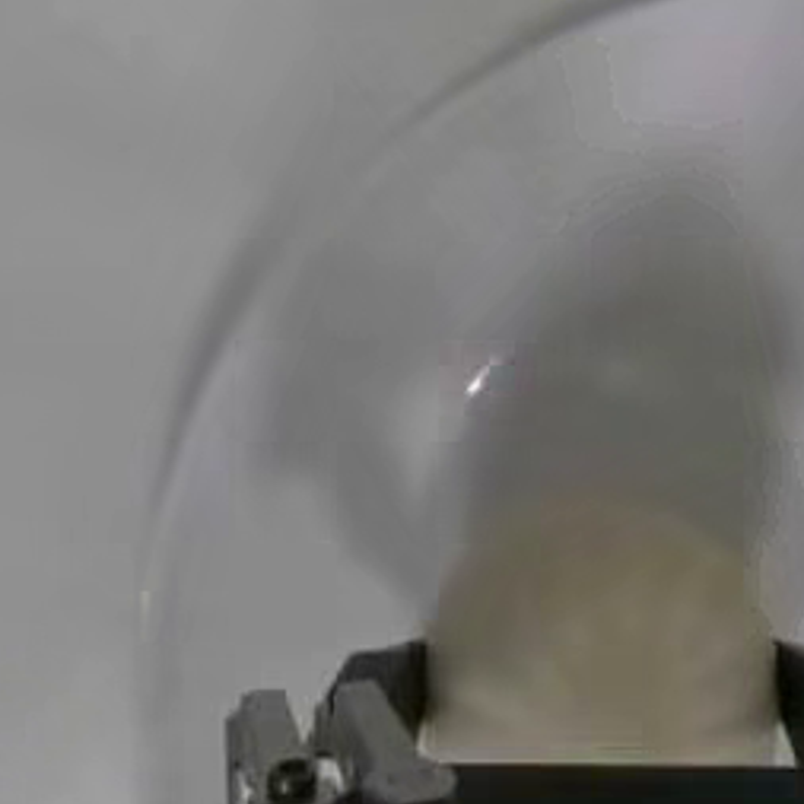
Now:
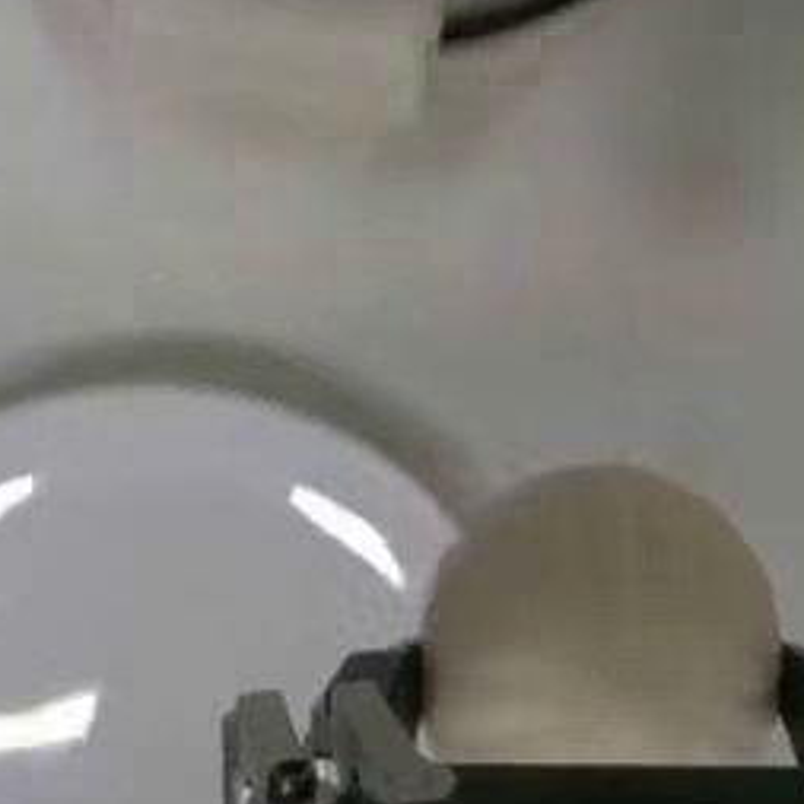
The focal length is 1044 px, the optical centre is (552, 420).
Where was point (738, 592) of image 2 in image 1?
moved
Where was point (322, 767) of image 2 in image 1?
on the gripper
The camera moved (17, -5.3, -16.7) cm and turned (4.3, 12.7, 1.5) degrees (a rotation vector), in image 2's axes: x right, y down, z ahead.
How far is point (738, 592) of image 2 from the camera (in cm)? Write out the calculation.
In image 1: it moved, so can't triangulate
Depth by eye ≈ 22.7 cm
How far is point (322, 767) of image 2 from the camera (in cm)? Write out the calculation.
In image 1: it moves with the camera, so can't triangulate
Depth by eye ≈ 15.9 cm
